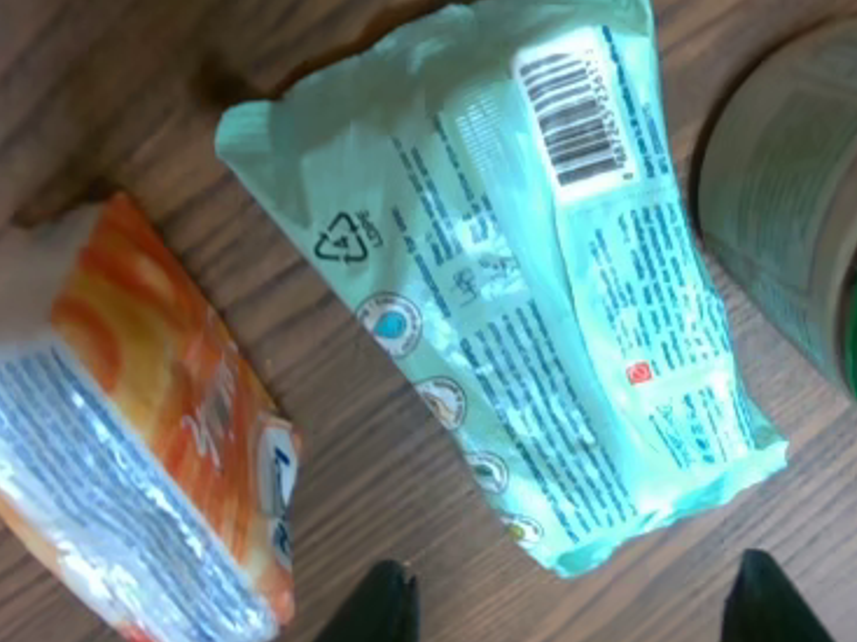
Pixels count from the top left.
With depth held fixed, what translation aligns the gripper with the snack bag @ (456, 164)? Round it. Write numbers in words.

One centimetre left, four centimetres up.

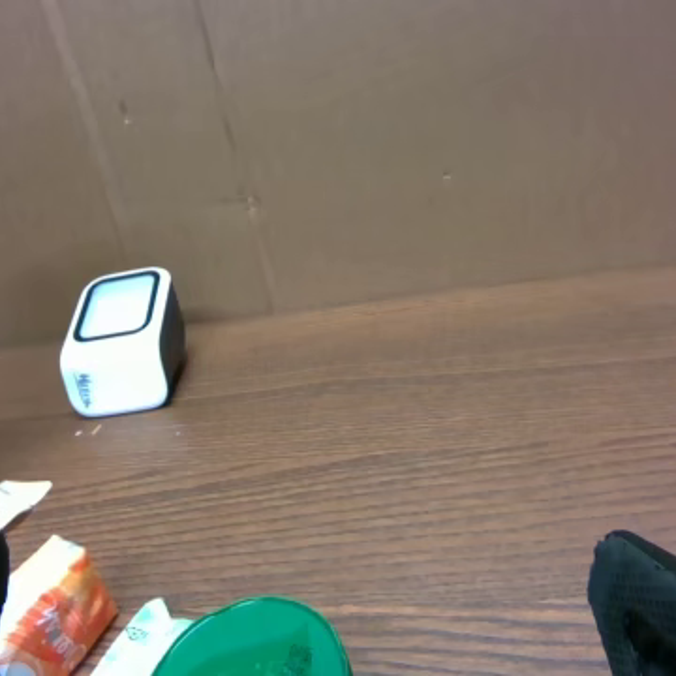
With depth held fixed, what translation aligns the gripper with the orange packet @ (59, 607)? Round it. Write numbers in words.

Twelve centimetres left, seventeen centimetres down.

